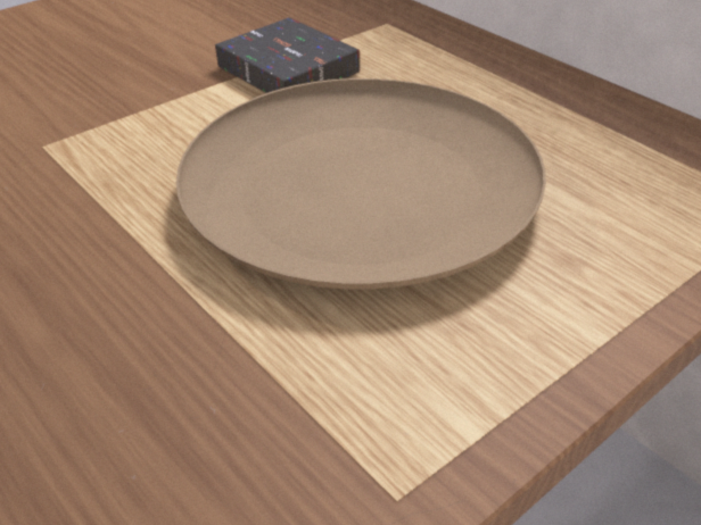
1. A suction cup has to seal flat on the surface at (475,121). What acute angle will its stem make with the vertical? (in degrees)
30
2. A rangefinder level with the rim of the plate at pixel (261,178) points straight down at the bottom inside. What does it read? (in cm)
2.2
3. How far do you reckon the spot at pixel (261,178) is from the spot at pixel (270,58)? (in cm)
15.9
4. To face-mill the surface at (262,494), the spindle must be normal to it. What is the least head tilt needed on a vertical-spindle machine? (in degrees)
0
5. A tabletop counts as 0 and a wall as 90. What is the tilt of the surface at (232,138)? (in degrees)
25
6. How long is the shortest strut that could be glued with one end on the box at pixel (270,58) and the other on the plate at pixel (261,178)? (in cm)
1.6
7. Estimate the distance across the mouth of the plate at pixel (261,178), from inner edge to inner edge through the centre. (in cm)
25.4
